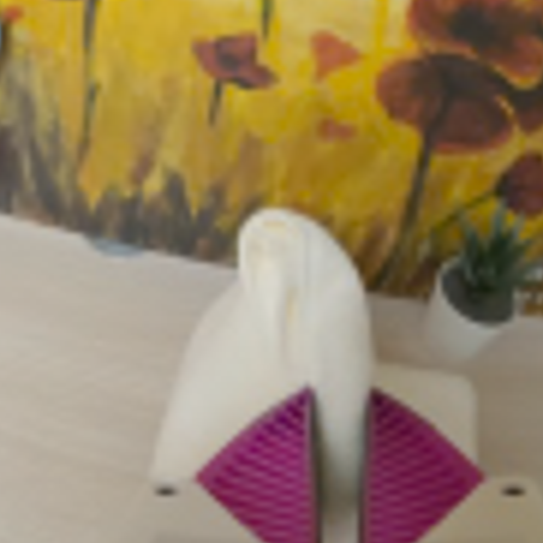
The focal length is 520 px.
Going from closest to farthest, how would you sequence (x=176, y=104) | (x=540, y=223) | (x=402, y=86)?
1. (x=402, y=86)
2. (x=176, y=104)
3. (x=540, y=223)

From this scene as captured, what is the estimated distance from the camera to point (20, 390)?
28.7 cm

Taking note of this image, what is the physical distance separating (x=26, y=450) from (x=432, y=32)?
1.072 feet

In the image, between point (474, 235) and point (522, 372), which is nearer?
point (474, 235)

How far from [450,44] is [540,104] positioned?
0.223 ft

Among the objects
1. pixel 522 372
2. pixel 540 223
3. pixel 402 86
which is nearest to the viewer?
pixel 402 86

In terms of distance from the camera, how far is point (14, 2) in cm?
25.9

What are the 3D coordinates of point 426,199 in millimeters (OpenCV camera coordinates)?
(97, -44, 315)

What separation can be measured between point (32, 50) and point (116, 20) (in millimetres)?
63

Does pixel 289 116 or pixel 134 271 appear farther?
pixel 134 271

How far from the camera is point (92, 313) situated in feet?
1.088

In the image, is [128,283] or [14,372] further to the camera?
[128,283]

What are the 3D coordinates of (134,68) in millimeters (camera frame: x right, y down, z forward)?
(-82, -114, 280)

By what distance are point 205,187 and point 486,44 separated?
0.623ft

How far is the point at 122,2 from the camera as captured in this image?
256 millimetres

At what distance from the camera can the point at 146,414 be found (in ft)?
0.967

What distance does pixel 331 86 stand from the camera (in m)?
0.276

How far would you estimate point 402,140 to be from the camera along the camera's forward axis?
291mm

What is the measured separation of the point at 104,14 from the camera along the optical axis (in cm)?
26.1

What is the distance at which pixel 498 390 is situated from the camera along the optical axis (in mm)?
333

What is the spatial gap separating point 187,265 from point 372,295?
0.435ft

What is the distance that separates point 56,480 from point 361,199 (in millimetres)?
250

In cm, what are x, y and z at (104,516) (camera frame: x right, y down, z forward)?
(-9.3, 13.6, 25.2)
